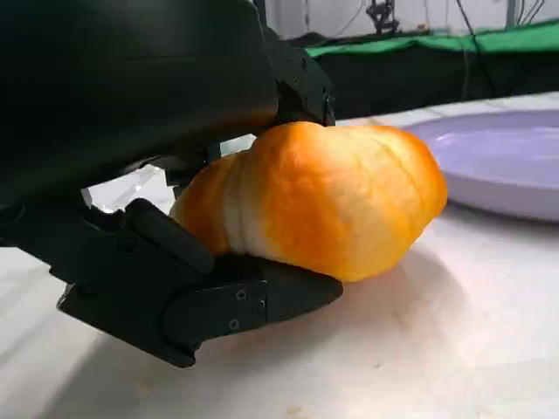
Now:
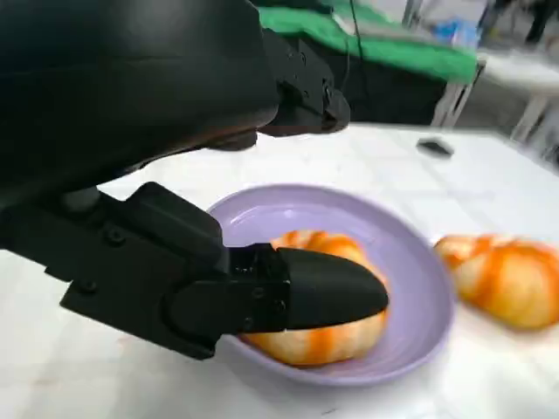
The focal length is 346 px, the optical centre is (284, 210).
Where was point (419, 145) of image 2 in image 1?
out of view
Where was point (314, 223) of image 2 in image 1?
[514, 141]
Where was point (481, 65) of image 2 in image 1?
out of view
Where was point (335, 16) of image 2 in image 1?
[437, 33]
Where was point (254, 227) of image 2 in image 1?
[447, 149]
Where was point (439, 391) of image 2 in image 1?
out of view
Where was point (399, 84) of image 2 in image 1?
[529, 67]
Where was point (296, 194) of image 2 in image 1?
[480, 121]
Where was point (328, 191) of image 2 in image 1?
[518, 111]
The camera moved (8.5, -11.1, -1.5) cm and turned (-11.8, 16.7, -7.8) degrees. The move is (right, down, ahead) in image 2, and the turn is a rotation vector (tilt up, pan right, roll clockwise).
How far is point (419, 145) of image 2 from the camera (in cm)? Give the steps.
Same point in image 1: out of view, so can't triangulate
Estimated depth ≈ 55.2 cm
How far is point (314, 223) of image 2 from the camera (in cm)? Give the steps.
Same point in image 1: (514, 141)
Lens distortion: small
Corrected for the turn = (514, 141) rotated by (11.8, -16.7, 7.8) degrees = (408, 101)
Parallax in y = 101 - 223 = -122 px
Pixels from centre = 101 - 210 = -109 px
Depth = (focal length · move down - pixels from centre · move ahead) / parallax = (346 · (-11.1) - (-109) · (-1.5)) / (-122) = (-3840.6 - 163.5) / (-122) = -4004.1 / (-122) = 32.8 cm
